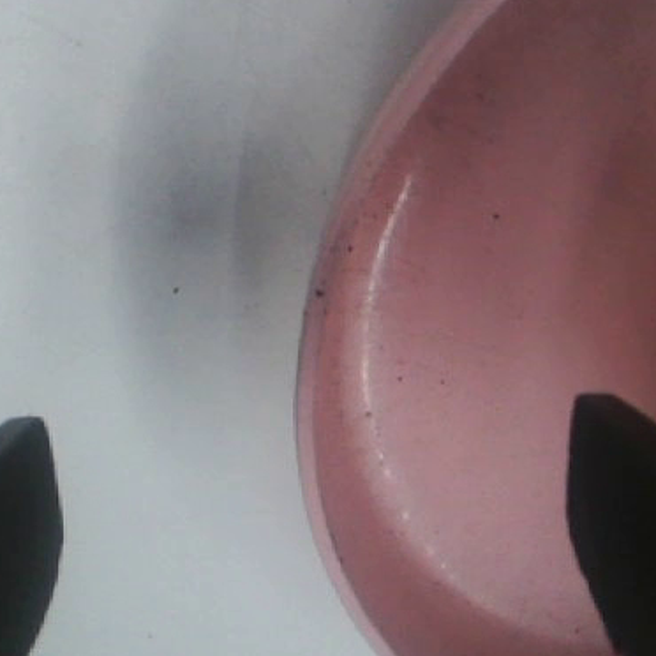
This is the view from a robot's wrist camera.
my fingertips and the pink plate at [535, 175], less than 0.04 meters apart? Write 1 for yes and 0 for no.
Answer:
0
